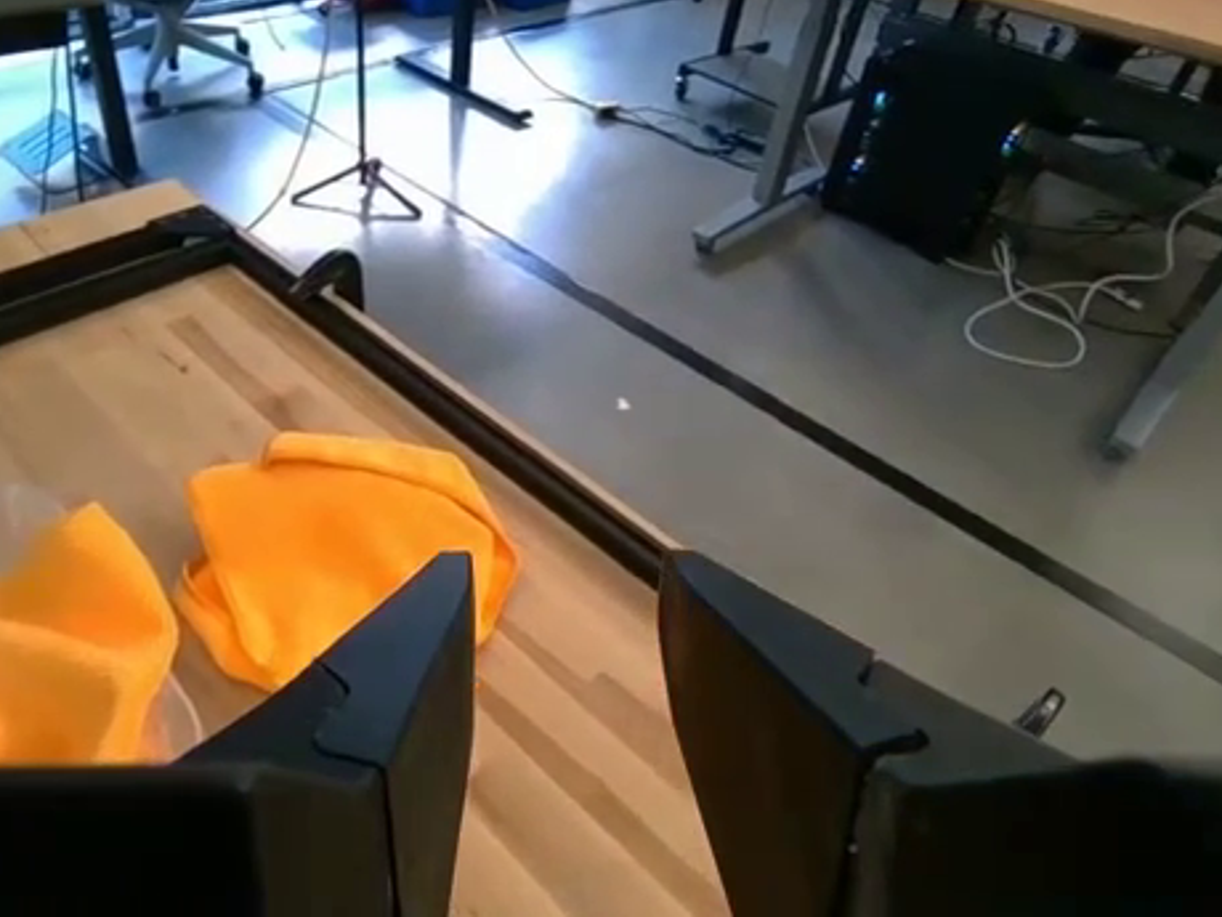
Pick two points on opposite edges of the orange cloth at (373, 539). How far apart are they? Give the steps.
Actual span ≈ 18.8 cm
Edges: (182, 584), (490, 512)
Span in pixels = √((490 − 182)² + (584 − 512)²) = 316 px
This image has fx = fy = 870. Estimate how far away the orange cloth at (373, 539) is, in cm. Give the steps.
Distance = focal length × actual span ÷ span in pixels = 870 × 18.8 ÷ 316 = 51.8 cm
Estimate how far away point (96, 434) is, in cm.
62.3
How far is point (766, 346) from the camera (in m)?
2.333
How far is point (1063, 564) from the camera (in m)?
1.811
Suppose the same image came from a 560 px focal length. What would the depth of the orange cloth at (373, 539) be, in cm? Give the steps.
Distance = focal length × actual span ÷ span in pixels = 560 × 18.8 ÷ 316 = 33.3 cm
